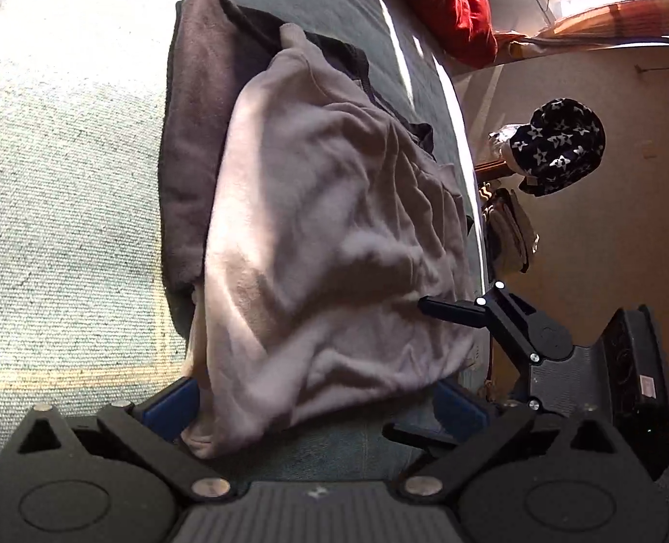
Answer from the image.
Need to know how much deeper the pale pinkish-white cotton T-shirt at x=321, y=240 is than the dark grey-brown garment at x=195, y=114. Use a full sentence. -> Seen from the camera, the pale pinkish-white cotton T-shirt at x=321, y=240 lies further off than the dark grey-brown garment at x=195, y=114 by about 5.5 cm.
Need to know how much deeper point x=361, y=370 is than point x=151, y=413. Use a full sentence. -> Seen from the camera, point x=361, y=370 lies further off than point x=151, y=413 by about 16.0 cm.
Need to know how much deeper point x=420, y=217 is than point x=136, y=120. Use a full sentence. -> Seen from the camera, point x=420, y=217 lies further off than point x=136, y=120 by about 21.4 cm.
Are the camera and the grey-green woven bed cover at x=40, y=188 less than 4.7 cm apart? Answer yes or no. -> No
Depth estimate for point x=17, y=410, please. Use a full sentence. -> By my estimate, point x=17, y=410 is 8.4 cm from the camera.
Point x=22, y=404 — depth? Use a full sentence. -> In camera coordinates, point x=22, y=404 has a depth of 8.6 cm.
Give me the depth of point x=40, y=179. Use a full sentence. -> Along the camera's viewing axis, point x=40, y=179 is 10.5 cm out.
